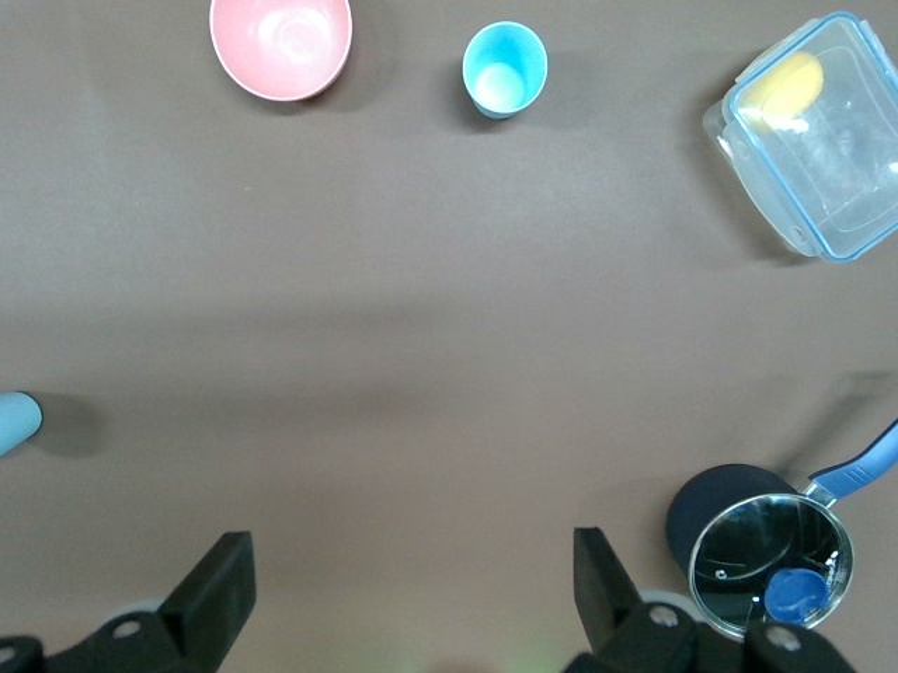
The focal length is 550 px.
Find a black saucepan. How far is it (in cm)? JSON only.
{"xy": [756, 544], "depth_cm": 60.2}
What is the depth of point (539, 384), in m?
0.626
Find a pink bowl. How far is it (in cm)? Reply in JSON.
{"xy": [282, 46], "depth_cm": 55.9}
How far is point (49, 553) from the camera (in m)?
0.682
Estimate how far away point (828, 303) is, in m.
0.599
